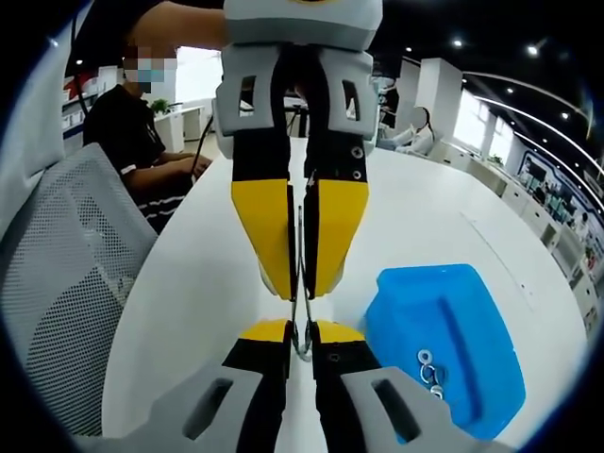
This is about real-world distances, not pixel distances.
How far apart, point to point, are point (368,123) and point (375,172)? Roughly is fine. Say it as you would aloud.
Seventeen inches
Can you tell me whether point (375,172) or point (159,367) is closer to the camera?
Point (159,367)
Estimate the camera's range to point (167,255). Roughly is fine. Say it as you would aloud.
Eight inches
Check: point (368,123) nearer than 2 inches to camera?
No
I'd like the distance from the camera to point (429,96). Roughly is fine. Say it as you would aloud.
One hundred six inches
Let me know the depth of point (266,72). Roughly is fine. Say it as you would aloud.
Three inches
